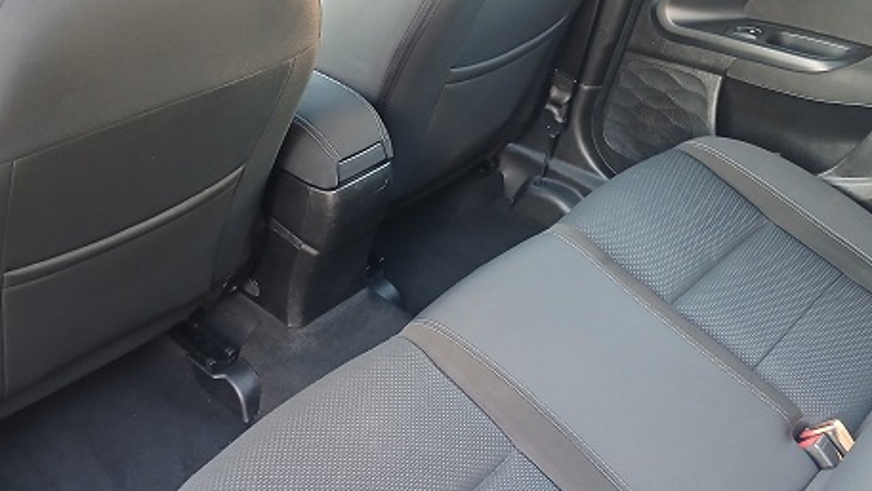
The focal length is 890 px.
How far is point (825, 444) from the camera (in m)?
1.12
